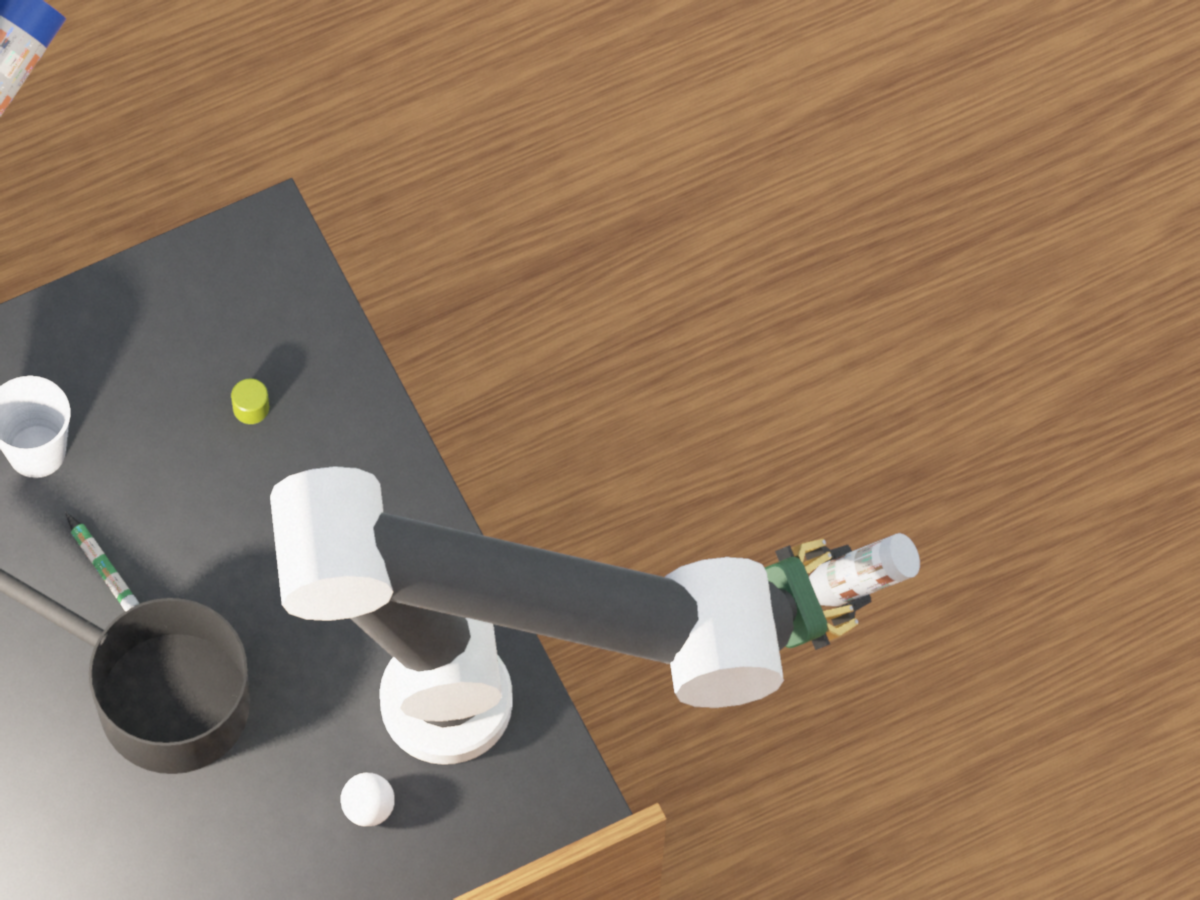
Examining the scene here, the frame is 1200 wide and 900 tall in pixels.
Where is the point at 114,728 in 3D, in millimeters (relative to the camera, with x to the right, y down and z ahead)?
(-518, 297, 4690)

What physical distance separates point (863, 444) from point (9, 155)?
120.6 centimetres

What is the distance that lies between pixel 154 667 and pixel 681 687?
0.713m

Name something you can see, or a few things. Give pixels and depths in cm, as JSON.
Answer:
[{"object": "ball", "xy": [367, 799], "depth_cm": 470.1}, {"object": "cup", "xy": [33, 425], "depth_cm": 492.9}]

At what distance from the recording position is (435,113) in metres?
5.912

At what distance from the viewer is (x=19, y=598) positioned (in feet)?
15.530

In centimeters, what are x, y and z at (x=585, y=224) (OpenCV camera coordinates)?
(-1.9, -30.0, 584.7)

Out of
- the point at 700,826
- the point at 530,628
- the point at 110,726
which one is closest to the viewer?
the point at 530,628

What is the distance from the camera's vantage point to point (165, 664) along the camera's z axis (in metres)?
4.816

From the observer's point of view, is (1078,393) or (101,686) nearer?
(101,686)

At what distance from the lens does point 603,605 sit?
4.367m

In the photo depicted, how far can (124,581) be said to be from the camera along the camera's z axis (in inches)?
191.35

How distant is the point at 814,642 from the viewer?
4547mm

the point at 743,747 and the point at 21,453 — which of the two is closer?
the point at 21,453

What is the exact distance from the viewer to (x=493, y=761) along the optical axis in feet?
15.683

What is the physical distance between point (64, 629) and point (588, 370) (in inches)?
47.31

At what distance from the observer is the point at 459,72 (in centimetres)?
593.9

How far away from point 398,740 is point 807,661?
0.956 metres
